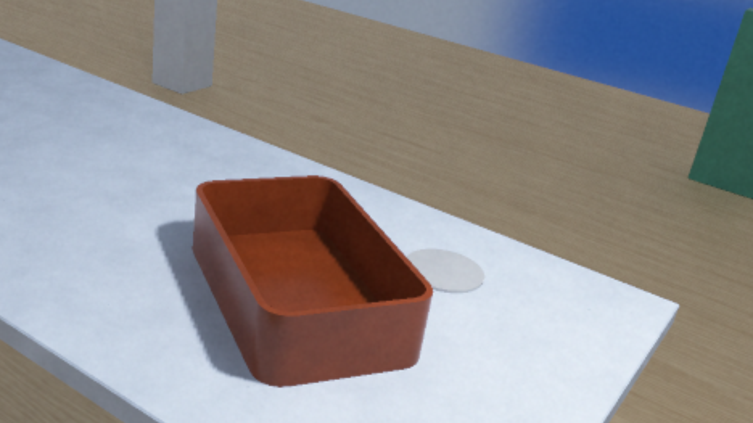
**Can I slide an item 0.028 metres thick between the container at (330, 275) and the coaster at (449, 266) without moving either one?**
yes

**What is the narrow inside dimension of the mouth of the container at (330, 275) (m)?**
0.167

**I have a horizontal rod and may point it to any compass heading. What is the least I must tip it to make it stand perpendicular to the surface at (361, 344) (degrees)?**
0

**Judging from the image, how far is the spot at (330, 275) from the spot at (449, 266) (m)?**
0.160

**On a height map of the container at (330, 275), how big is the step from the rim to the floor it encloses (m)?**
0.073

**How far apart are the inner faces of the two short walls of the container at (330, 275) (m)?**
0.277

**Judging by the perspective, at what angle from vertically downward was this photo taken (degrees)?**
64

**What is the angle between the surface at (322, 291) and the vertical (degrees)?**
90

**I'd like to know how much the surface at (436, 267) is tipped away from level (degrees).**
0

